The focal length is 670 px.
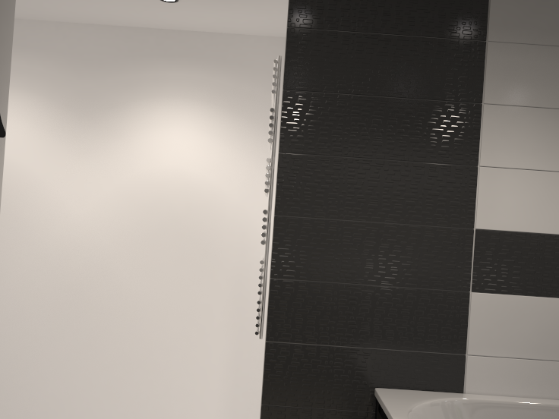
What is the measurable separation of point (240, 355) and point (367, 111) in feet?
6.18

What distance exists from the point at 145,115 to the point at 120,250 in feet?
2.80

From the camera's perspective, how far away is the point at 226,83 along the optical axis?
4192 millimetres

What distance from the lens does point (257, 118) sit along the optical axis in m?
4.19

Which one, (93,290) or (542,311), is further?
(93,290)

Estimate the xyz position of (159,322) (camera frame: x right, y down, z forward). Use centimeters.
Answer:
(-74, 70, 416)

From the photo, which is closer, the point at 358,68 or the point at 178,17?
the point at 358,68

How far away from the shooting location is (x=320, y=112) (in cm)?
300

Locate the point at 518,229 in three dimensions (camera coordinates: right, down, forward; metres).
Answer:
(1.06, 0.09, 2.99)

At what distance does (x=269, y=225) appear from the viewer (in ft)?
10.00

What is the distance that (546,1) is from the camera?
3014 mm

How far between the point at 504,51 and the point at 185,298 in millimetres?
2327

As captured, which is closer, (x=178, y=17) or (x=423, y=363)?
(x=423, y=363)

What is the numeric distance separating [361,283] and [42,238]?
2.18m

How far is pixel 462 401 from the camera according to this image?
288 cm

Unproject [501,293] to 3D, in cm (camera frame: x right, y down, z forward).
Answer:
(99, 37, 299)

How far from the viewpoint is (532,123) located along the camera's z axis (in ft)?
9.85

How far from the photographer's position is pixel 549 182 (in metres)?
3.00

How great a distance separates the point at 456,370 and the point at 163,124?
7.51 feet

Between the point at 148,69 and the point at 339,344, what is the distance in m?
2.19

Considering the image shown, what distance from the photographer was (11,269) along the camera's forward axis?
164 inches
